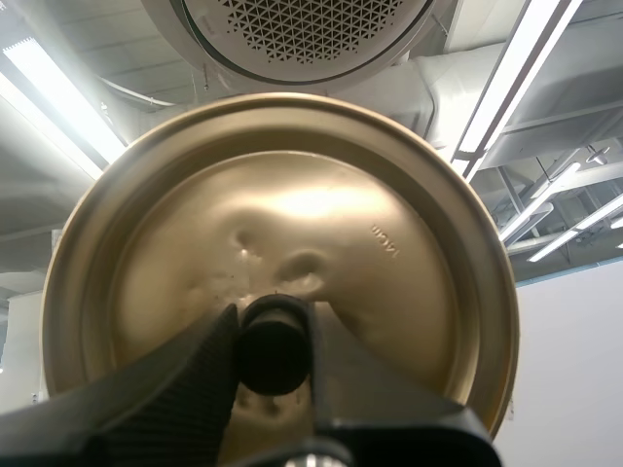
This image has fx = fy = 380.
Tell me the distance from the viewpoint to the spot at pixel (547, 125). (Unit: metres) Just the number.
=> 2.51
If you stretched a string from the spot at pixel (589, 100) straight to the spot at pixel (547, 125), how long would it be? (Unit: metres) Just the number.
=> 0.26
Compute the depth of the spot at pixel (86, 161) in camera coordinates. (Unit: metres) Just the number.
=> 1.59
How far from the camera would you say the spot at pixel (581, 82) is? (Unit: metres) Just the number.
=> 2.18
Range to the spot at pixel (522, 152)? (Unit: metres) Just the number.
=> 2.73
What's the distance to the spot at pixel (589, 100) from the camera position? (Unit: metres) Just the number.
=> 2.36
